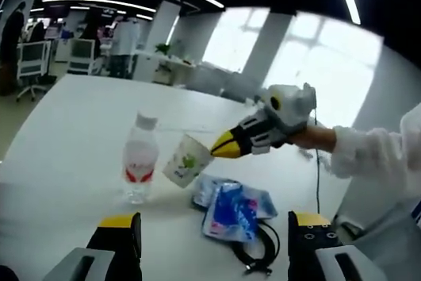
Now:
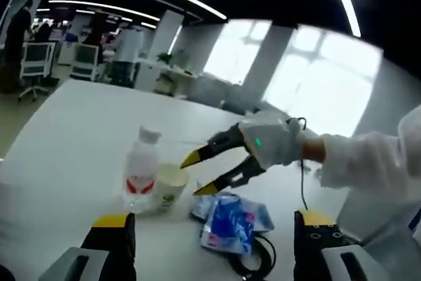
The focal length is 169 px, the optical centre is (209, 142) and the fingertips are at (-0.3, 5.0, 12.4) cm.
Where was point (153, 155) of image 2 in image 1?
[151, 142]
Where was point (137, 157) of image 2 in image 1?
[135, 145]
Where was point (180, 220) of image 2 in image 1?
[181, 208]
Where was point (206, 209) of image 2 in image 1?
[208, 196]
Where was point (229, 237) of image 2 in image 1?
[232, 225]
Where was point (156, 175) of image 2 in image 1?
[155, 163]
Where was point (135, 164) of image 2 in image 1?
[133, 152]
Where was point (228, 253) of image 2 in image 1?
[231, 241]
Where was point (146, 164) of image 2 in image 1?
[144, 152]
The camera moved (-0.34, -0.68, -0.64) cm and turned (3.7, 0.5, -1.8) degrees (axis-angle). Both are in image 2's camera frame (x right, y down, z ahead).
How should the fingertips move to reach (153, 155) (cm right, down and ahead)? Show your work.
In image 1: (151, 142)
Lens distortion: small
Corrected for the turn = (151, 142) rotated by (-3.7, -0.5, 1.8) degrees = (149, 151)
Disparity in x = 149 − 153 = -4 px, too small to triangulate
Depth ≈ 24.8 cm
Right of the camera ≈ -8.5 cm
Down from the camera ≈ 2.0 cm
From the fingertips = (right, down, depth) − fingertips = (-8.5, 2.0, 24.8) − (-0.3, 5.0, 12.4) = (-8.2, -3.0, 12.4) cm
Is that point where the fingertips would close? no
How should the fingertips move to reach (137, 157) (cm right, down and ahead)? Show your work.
In image 1: (135, 145)
Lens distortion: small
Corrected for the turn = (135, 145) rotated by (-3.7, -0.5, 1.8) degrees = (133, 154)
Disparity in x = 133 − 137 = -4 px, too small to triangulate
Depth ≈ 23.2 cm
Right of the camera ≈ -10.5 cm
Down from the camera ≈ 2.2 cm
From the fingertips = (right, down, depth) − fingertips = (-10.5, 2.2, 23.2) − (-0.3, 5.0, 12.4) = (-10.2, -2.8, 10.8) cm
Is that point where the fingertips would close? no
